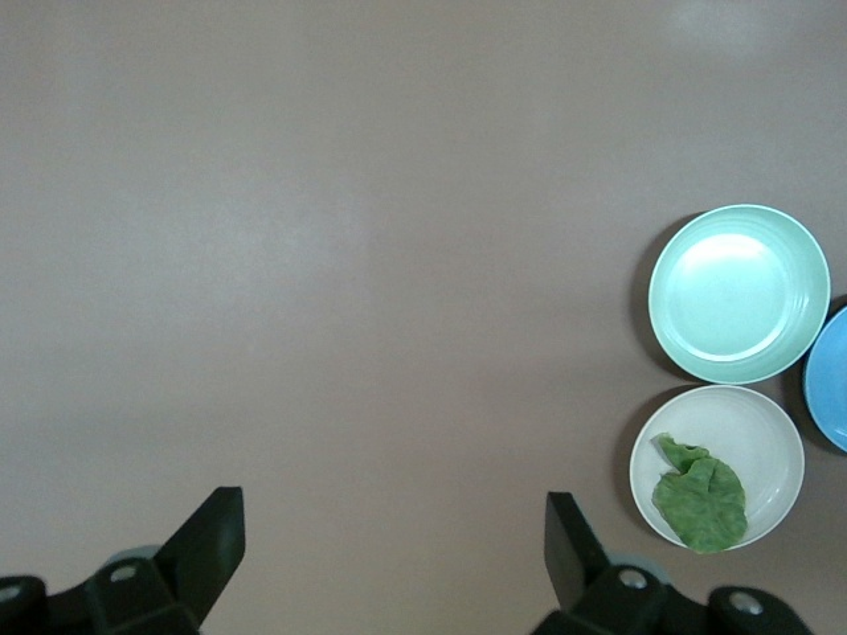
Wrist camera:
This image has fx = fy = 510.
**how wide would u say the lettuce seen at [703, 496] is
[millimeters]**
Approximately 97mm.

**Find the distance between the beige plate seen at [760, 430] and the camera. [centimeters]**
Approximately 59.1cm.

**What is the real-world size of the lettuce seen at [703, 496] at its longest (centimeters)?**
Approximately 15.4cm.

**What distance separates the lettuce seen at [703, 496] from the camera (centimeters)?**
Approximately 58.9cm.

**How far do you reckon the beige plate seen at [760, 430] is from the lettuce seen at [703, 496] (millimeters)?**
Approximately 102mm.

